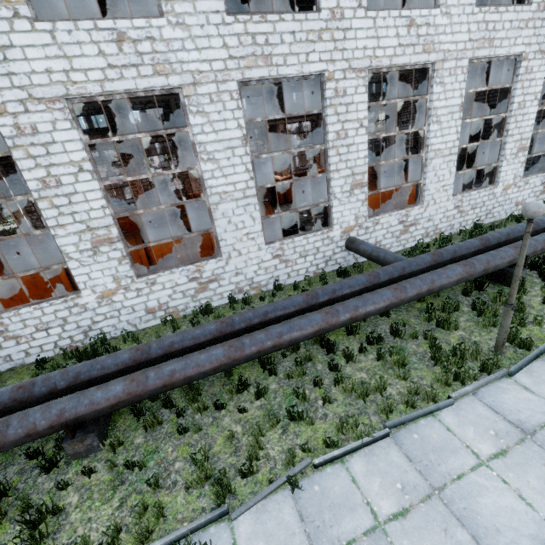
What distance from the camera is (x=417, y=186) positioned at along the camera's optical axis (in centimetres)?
1270

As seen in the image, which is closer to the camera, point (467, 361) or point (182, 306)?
point (467, 361)

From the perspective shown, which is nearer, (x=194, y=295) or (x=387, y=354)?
(x=387, y=354)

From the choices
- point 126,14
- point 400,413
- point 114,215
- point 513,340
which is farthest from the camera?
point 126,14

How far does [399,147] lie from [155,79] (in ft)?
97.6

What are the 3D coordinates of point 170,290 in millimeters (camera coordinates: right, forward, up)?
(-3524, 9438, -634)

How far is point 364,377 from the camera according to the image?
246 inches

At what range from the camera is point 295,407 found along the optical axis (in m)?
5.80

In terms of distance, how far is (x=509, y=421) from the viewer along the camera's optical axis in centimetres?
488

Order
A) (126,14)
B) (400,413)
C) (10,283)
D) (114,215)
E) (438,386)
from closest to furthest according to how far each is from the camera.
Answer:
(400,413) → (438,386) → (114,215) → (10,283) → (126,14)

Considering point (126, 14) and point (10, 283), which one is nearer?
point (10, 283)

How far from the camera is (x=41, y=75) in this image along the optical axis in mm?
6543

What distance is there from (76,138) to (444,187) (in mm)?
13621

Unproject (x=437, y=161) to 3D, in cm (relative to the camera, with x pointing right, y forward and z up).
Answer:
(686, 1134, 463)

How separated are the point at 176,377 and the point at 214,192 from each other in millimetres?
5735

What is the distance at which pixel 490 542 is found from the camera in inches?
140

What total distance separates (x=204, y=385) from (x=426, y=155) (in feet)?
38.9

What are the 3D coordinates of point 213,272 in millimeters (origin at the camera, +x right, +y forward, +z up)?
(-2112, 9727, 15)

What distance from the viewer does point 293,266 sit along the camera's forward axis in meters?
10.8

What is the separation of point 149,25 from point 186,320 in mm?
8389

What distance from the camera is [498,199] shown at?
1338cm

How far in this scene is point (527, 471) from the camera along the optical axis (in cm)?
418

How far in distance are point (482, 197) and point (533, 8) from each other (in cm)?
699
